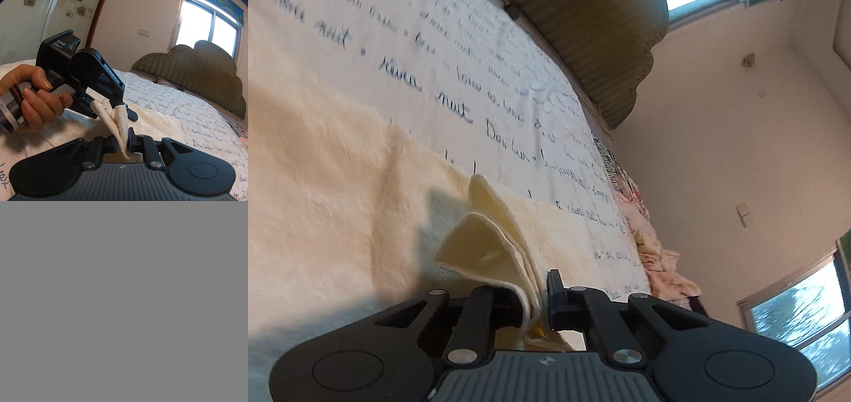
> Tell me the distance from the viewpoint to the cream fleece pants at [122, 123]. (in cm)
11.1 centimetres
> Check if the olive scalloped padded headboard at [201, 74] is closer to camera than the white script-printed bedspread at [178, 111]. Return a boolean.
false
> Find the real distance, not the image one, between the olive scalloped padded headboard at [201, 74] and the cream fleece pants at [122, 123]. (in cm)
168.4 centimetres
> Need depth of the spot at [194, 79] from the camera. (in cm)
137.1 centimetres
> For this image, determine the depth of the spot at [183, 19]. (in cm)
121.9 centimetres
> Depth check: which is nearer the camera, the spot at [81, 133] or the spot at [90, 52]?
the spot at [90, 52]
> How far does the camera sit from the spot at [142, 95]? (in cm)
45.7 centimetres
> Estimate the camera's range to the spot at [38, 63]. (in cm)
12.9 centimetres
